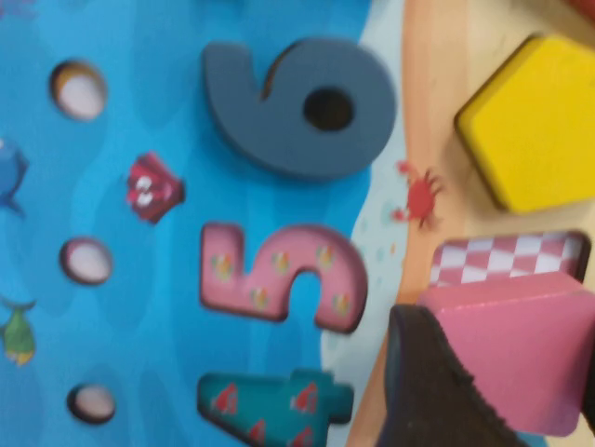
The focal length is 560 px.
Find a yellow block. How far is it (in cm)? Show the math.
Position in the image: (525, 128)
Endpoints: (525, 43), (525, 211)
Span in pixels = 211 - 43 = 168 px
Actual span ≈ 3.4 cm
Depth = focal length × actual span / span in pixels = 560 × 3.4 / 168 = 11.3 cm
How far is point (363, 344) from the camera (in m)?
0.139
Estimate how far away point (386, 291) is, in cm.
13.5
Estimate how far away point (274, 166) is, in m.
0.117
